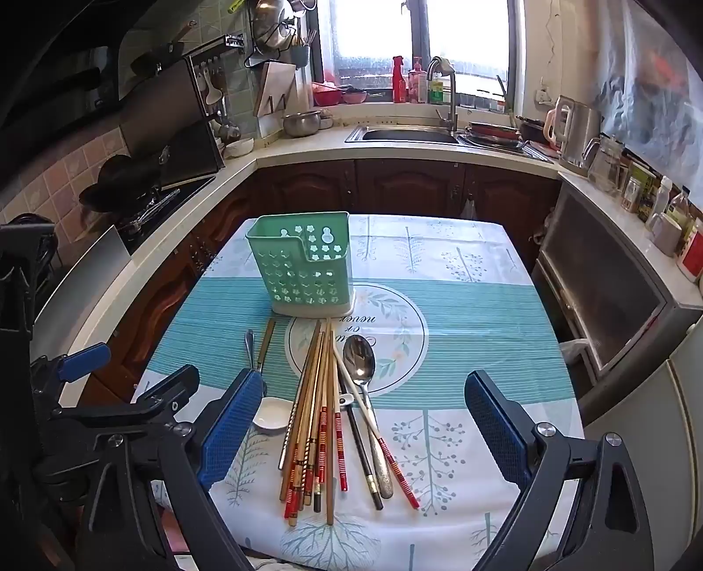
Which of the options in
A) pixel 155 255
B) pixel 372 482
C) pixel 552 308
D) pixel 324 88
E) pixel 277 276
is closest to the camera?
pixel 372 482

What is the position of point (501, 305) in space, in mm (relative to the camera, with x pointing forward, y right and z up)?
(408, 231, -4)

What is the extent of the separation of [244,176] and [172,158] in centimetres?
33.6

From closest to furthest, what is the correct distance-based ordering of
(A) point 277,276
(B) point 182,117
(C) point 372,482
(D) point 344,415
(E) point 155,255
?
(C) point 372,482 < (D) point 344,415 < (A) point 277,276 < (E) point 155,255 < (B) point 182,117

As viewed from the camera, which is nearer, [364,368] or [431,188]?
[364,368]

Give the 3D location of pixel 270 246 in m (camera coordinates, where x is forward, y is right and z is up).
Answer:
(0.336, -0.119, 0.073)

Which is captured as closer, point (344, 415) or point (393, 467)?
point (393, 467)

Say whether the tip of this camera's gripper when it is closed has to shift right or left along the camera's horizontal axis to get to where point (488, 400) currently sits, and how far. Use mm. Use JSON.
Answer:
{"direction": "right", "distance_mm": 47}

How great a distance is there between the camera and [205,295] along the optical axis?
0.46 meters

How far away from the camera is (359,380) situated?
0.33 meters

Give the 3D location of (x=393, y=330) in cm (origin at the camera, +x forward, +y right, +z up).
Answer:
(38.5, 4.4, -4.0)

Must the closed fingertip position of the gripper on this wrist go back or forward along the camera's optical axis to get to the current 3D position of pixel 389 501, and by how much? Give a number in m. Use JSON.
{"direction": "forward", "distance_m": 0.096}

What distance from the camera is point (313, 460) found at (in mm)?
261

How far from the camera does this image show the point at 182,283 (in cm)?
56.4

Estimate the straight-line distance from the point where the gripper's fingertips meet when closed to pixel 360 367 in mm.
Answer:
220

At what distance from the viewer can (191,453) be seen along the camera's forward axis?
0.06 meters

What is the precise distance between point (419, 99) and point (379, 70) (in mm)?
281

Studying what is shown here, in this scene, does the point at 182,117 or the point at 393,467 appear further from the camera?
the point at 182,117

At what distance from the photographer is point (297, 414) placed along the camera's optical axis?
29.9 centimetres

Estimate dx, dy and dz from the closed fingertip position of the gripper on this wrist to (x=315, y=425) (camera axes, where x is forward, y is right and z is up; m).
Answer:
(0.161, -0.055, -0.107)

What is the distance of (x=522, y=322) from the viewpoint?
14.94 inches

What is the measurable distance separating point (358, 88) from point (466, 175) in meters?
0.85

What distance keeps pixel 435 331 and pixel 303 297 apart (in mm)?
197

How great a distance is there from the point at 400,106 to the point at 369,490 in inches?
56.77

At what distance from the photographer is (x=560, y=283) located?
2.410 feet

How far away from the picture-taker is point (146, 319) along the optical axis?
44.8cm

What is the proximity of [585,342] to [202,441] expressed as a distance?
33.25 inches
